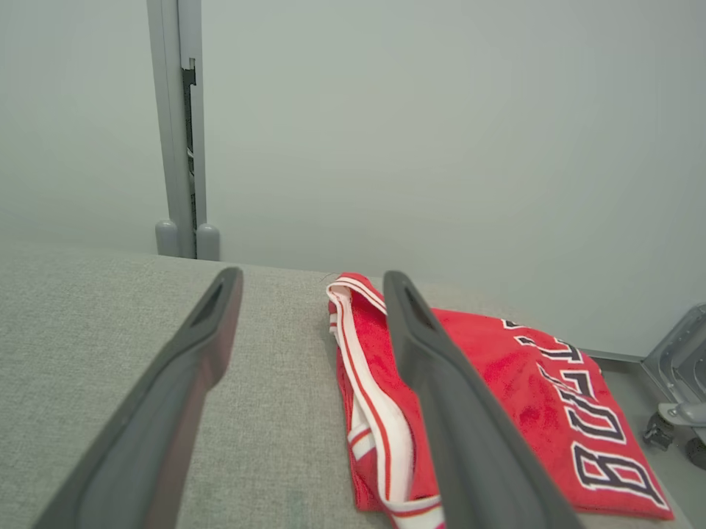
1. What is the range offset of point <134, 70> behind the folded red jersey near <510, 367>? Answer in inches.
approx. 7.8 in
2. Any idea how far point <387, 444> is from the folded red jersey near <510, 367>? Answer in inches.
approx. 4.4 in
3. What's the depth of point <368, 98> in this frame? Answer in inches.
approx. 19.8 in
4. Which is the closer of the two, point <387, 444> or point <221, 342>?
point <221, 342>
